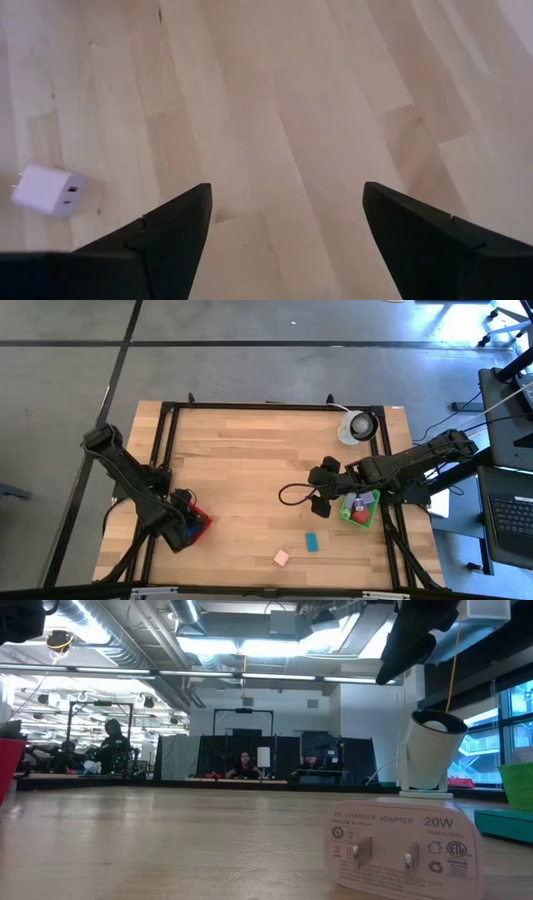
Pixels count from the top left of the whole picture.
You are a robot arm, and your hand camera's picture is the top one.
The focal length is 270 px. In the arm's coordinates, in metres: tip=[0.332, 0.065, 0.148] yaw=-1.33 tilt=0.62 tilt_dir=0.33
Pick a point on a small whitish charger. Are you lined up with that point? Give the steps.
Small whitish charger: at (46, 191)
Going straight down, the gripper lands at: (287, 210)
Gap right in the picture ≈ -0.225 m
Gap up in the picture ≈ 0.016 m
Picture right, in the arm's axes = (cos(yaw), sin(yaw)) = (cos(-1.33), sin(-1.33)) = (0.238, -0.971)
Picture up, in the arm's axes = (-sin(yaw), cos(yaw)) = (0.971, 0.238)
Move = gap right × picture right + gap up × picture up = -0.225 × (0.238, -0.971) + 0.016 × (0.971, 0.238) = (-0.038, 0.222) m
Target = tip + move = (0.332, 0.065) + (-0.038, 0.222) = (0.294, 0.287) m
Length of the move = √((-0.038)² + 0.222²) = 0.225 m
Lined up (within 0.02 m)? 0.225 ≥ 0.02, so no
